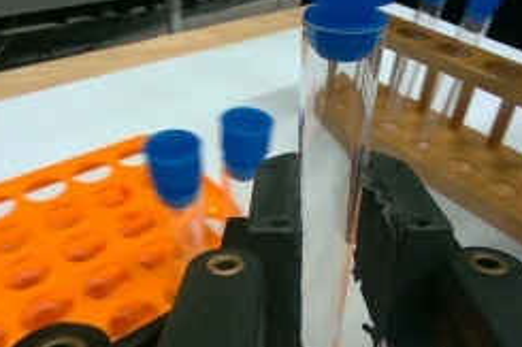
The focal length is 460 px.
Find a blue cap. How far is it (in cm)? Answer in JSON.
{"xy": [173, 145], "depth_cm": 13.1}
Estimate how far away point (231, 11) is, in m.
2.349
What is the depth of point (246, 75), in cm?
42.3
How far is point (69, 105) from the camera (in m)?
0.362
